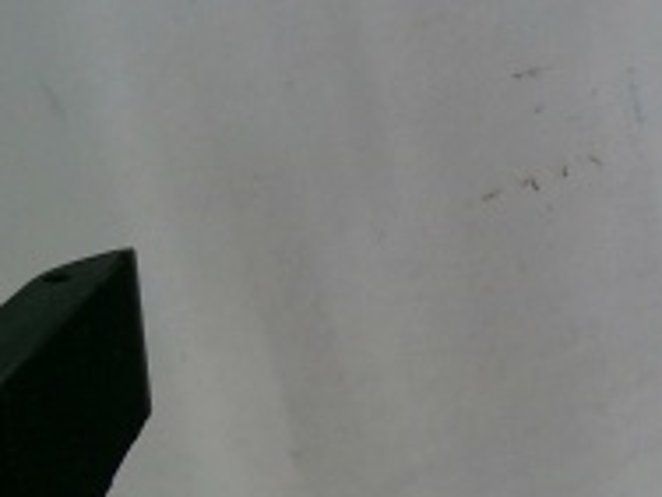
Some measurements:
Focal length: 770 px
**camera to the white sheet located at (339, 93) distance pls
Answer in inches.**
Roughly 7.3 in

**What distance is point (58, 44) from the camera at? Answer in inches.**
Roughly 7.0 in

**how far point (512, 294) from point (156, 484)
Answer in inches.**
Roughly 4.1 in

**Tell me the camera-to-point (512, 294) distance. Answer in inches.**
Roughly 7.9 in

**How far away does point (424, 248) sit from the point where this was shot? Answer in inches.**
Roughly 7.7 in

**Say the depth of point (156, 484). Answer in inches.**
Roughly 7.7 in

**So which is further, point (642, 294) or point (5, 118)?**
Point (642, 294)

